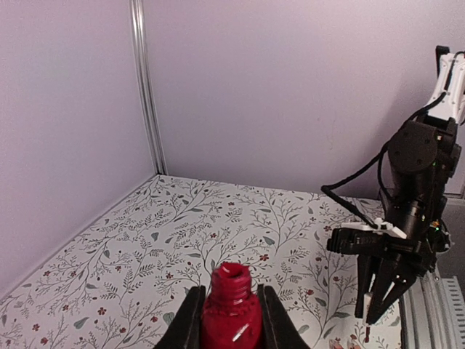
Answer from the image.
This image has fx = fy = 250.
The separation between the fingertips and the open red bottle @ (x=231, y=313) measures 29 mm.
